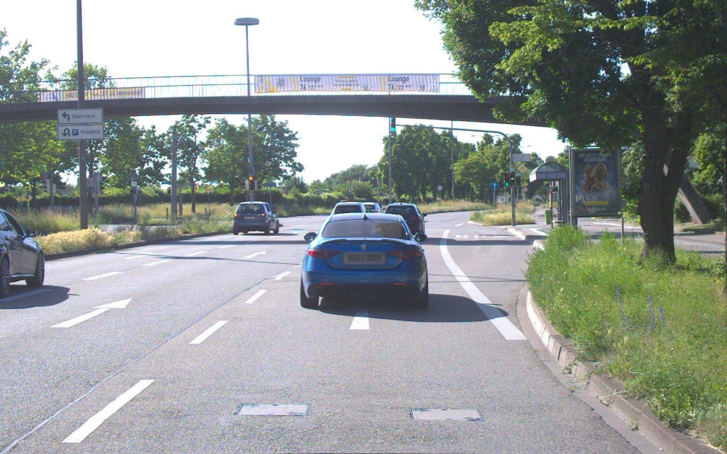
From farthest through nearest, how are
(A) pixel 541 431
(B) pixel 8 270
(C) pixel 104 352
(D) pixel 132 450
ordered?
(B) pixel 8 270 > (C) pixel 104 352 > (A) pixel 541 431 > (D) pixel 132 450

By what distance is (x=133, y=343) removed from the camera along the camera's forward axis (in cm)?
1476

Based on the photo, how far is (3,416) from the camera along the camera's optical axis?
9.63 m

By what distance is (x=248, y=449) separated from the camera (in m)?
8.38

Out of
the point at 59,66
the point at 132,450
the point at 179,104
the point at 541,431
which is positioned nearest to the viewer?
the point at 132,450

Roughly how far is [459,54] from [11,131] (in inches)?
1729

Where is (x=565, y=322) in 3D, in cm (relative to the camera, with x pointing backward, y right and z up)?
(-1380, 217, -106)

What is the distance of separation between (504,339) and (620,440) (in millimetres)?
6569

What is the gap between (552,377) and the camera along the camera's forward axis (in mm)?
12128

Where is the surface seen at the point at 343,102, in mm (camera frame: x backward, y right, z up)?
(-55993, -756, 5129)

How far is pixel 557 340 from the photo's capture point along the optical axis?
14432mm

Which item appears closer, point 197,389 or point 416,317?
point 197,389

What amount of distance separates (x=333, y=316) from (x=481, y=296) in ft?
14.4

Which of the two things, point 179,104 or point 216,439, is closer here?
point 216,439

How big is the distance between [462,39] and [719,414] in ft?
52.6

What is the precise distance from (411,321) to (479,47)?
7.06 metres

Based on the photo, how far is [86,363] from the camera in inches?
506

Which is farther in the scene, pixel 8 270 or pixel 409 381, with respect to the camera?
pixel 8 270

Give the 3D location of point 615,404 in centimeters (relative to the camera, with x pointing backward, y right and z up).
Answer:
(-1020, 200, -142)

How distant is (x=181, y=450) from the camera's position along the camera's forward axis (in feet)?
27.4

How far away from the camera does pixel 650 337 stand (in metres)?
13.5

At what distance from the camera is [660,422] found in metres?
8.88

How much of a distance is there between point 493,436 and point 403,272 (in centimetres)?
904
